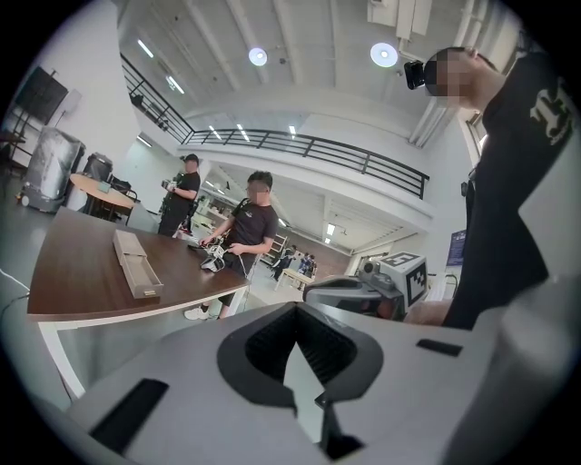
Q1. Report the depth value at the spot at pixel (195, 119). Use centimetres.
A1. 513.0 centimetres.

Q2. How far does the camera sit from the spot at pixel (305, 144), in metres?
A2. 2.815 metres.

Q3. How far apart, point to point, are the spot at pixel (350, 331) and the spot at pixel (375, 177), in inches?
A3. 119.1 inches.

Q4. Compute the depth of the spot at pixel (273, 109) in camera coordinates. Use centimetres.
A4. 359.0 centimetres.

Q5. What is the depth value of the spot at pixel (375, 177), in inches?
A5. 92.6 inches.

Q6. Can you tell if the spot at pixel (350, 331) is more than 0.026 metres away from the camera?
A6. Yes.

